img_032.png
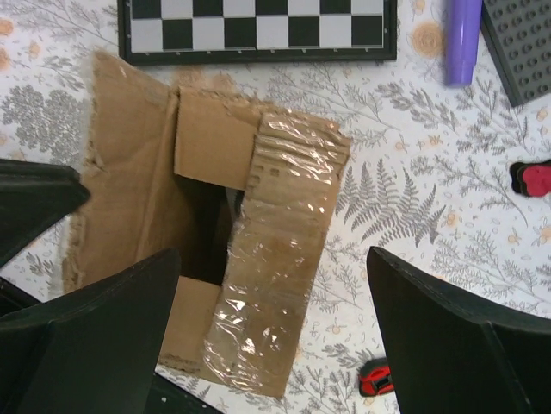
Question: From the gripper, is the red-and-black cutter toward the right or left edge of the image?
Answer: right

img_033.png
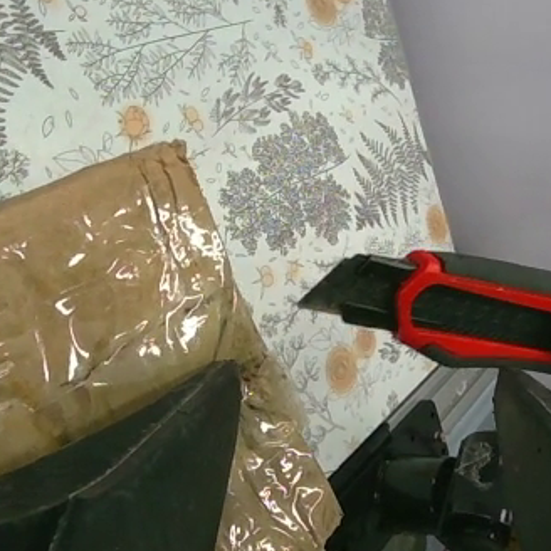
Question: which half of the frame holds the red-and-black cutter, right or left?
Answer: right

